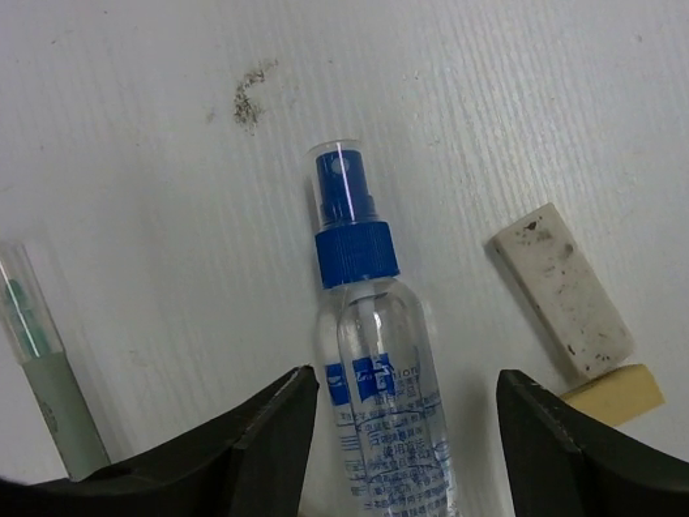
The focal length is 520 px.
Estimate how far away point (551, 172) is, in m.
0.167
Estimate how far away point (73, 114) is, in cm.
16.2
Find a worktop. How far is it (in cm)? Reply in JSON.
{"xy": [643, 101], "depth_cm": 16.7}
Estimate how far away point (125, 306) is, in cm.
16.4
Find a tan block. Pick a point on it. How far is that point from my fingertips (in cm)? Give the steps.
Where the fingertips would meet: pixel (404, 379), depth ≈ 14.9 cm
Tan block: pixel (615, 392), depth ≈ 15.2 cm
Ahead = object depth − fingertip depth = 15.2 − 14.9 = 0.3 cm
Right of the fingertips ≈ 6.3 cm
Down from the fingertips ≈ 0.4 cm
Total distance = √(ahead² + right² + down²) = √(0.3² + 6.3² + 0.4²) = 6.3 cm
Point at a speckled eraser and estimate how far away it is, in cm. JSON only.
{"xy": [559, 290], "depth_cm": 15.8}
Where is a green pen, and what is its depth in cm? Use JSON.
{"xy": [50, 376], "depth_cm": 16.1}
